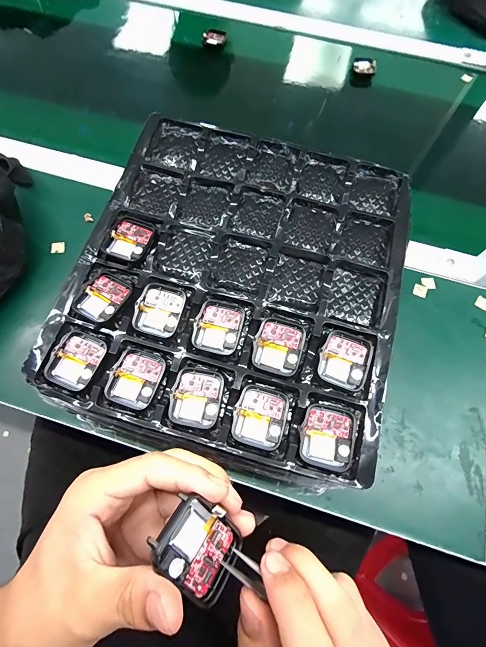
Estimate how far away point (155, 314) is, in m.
0.261
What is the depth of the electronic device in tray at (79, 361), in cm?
25.1
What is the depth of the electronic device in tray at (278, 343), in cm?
25.2
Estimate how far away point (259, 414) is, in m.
0.234
